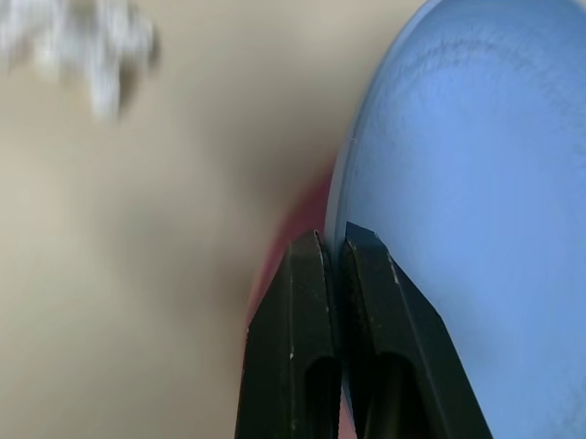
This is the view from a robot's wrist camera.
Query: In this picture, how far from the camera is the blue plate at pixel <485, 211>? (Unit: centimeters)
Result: Approximately 14.4 cm.
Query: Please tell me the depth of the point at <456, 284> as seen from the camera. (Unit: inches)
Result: Around 5.2 in.
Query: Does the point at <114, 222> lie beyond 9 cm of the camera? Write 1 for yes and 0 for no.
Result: 1
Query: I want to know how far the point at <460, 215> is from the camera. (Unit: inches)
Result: Approximately 5.3 in.
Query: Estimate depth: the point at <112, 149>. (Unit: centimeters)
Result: It's about 15.0 cm away.
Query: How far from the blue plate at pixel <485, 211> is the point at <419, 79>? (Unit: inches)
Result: Best guess: 2.2 in.
